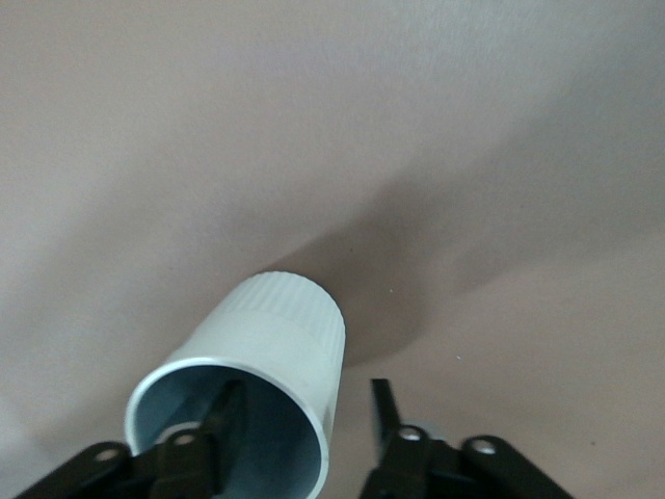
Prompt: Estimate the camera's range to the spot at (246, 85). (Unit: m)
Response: 0.201 metres

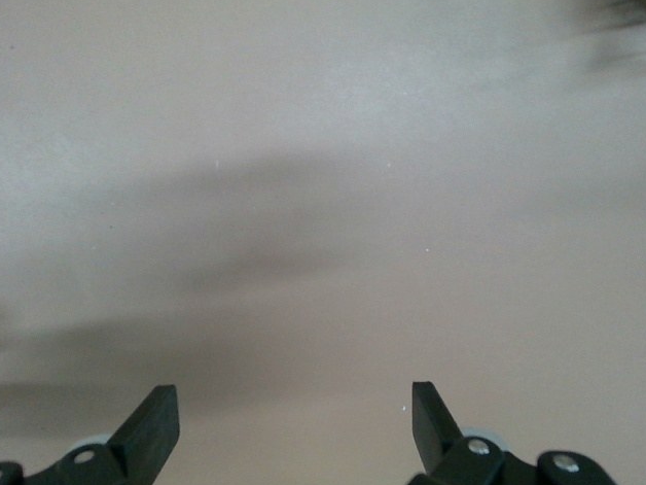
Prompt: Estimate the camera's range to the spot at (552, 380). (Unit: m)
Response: 0.524 metres

